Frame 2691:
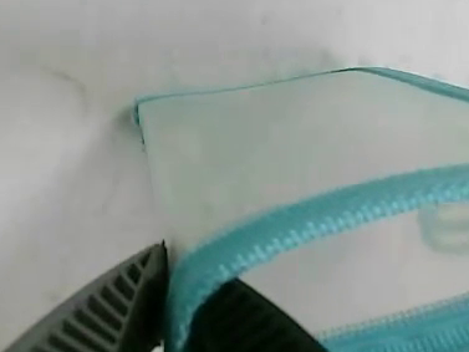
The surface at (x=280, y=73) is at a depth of 29.9 centimetres.
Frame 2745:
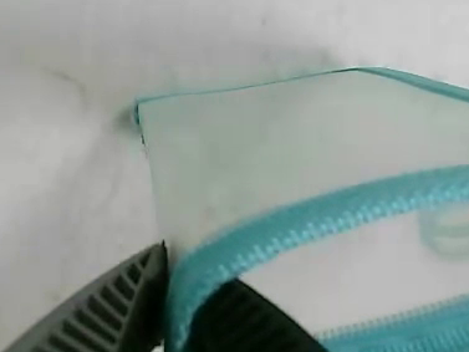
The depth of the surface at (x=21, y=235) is 28.8 centimetres.
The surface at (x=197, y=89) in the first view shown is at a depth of 29.5 centimetres.
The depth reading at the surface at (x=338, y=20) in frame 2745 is 29.8 centimetres.
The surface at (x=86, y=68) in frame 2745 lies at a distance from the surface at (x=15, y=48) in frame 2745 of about 4.0 centimetres.
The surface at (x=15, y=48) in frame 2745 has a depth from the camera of 29.0 centimetres.
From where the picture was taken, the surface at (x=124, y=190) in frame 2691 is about 29.3 centimetres away.
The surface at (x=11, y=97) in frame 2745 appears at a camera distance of 29.0 centimetres.
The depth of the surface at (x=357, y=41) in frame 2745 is 29.8 centimetres.
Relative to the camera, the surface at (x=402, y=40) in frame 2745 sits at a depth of 29.9 centimetres.
